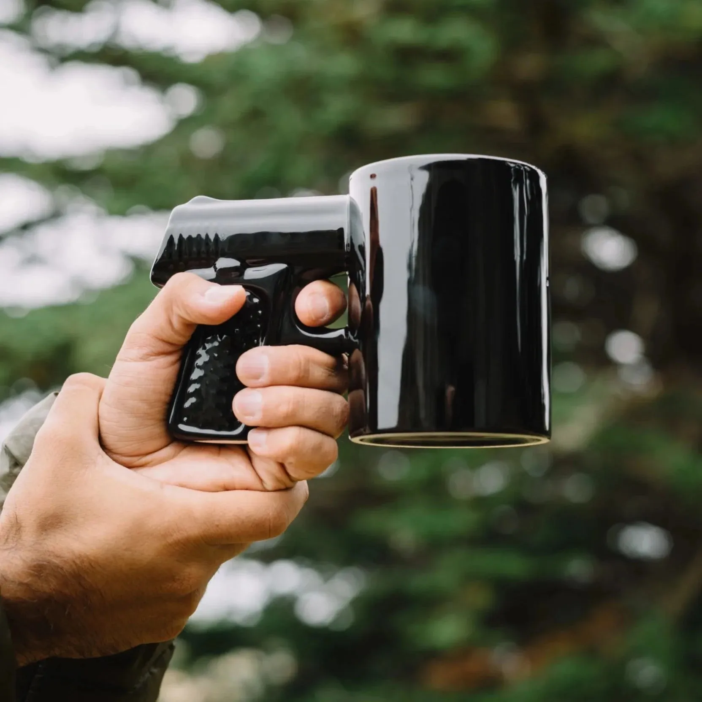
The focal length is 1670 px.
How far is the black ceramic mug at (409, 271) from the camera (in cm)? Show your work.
Edge pixels: (151, 279), (549, 279)
Real span ≈ 14.2 cm
Apparent span = 549 − 151 = 398 px
Distance = focal length × real span ÷ apparent span = 1670 × 14.2 ÷ 398 = 59.6 cm
